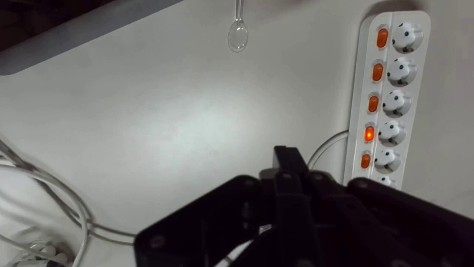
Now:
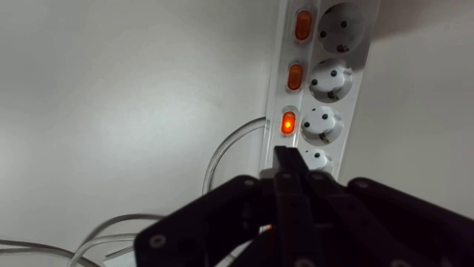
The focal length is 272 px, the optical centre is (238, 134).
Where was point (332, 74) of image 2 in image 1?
[395, 98]
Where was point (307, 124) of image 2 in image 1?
[380, 132]
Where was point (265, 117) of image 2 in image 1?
[348, 130]
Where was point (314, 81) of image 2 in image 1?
[383, 104]
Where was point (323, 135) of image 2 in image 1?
[391, 139]
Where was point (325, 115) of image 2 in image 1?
[391, 126]
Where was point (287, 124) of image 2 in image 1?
[368, 134]
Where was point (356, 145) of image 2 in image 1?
[412, 144]
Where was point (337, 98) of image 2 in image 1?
[401, 114]
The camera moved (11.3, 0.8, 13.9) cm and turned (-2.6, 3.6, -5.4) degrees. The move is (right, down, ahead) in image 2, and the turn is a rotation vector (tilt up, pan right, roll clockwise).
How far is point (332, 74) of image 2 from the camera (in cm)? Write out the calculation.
In image 1: (395, 98)
Lens distortion: small
Corrected for the turn = (395, 98) rotated by (2.6, -3.6, 5.4) degrees = (377, 101)
Shift in x = 377 - 332 = 45 px
Pixels from centre = 377 - 238 = 139 px
Depth = (focal length * move right - pixels from centre * move ahead) / shift = (272 * 11.3 - 139 * 13.9) / 45 = (3073.6 - 1932.1) / 45 = 1141.5 / 45 = 25.4 cm
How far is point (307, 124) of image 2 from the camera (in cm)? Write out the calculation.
In image 1: (380, 132)
Lens distortion: small
Corrected for the turn = (380, 132) rotated by (2.6, -3.6, 5.4) degrees = (359, 132)
Shift in x = 359 - 307 = 52 px
Pixels from centre = 359 - 238 = 121 px
Depth = (focal length * move right - pixels from centre * move ahead) / shift = (272 * 11.3 - 121 * 13.9) / 52 = (3073.6 - 1681.9) / 52 = 1391.7 / 52 = 26.8 cm
